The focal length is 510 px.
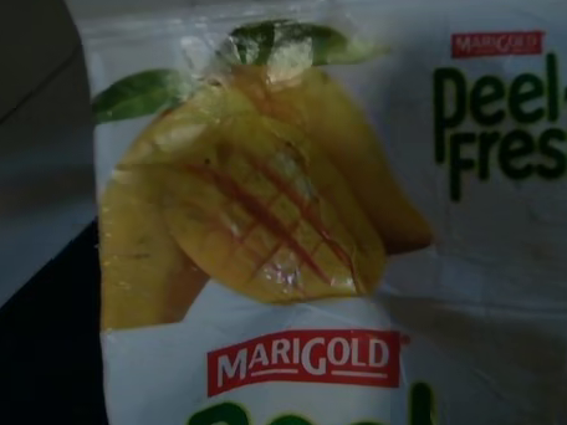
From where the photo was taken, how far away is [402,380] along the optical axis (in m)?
0.07

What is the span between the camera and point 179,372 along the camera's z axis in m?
0.07

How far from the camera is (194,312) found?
72 millimetres

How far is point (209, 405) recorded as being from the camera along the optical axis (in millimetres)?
68

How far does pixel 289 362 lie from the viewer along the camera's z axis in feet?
0.23

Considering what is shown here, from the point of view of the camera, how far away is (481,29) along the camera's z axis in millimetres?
64

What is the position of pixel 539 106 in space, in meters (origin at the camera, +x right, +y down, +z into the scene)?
(0.033, -0.014, 0.063)

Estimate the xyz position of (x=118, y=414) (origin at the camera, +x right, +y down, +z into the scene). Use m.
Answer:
(-0.021, 0.026, 0.066)

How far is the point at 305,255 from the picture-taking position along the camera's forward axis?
0.239 ft

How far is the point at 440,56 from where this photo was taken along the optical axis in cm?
6.5

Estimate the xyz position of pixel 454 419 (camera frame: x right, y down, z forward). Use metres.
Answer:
(0.023, 0.028, 0.065)

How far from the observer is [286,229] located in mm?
73
